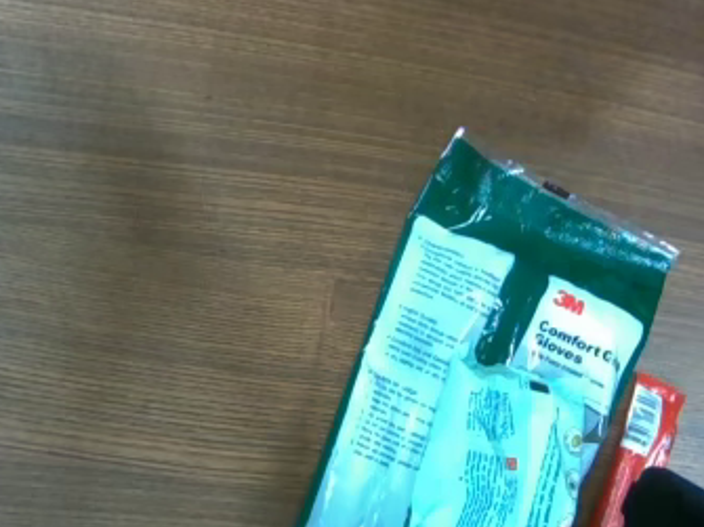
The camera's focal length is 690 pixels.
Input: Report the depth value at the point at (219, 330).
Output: approximately 31.1 centimeters
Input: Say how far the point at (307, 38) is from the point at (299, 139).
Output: approximately 5.1 centimeters
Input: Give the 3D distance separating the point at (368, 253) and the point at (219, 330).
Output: approximately 8.1 centimeters
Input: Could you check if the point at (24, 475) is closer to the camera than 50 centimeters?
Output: yep
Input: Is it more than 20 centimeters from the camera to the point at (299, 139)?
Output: yep
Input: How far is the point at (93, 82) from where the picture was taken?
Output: approximately 30.6 centimeters
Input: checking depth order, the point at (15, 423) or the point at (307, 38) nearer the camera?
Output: the point at (15, 423)
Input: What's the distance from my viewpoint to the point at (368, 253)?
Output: approximately 33.4 centimeters
